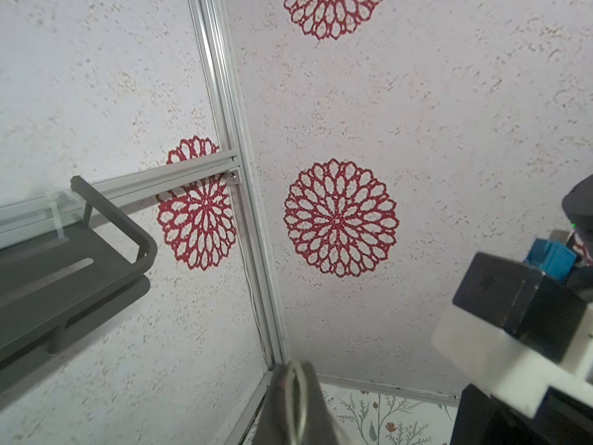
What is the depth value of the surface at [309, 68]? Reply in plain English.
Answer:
About 48.8 centimeters.
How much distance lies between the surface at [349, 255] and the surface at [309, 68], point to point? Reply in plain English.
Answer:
The distance is about 31.3 centimeters.
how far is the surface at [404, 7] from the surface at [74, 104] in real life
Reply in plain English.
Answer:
42.2 centimeters
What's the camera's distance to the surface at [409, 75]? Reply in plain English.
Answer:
I'd estimate 43.3 centimeters.
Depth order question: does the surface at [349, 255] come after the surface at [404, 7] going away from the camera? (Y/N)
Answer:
Y
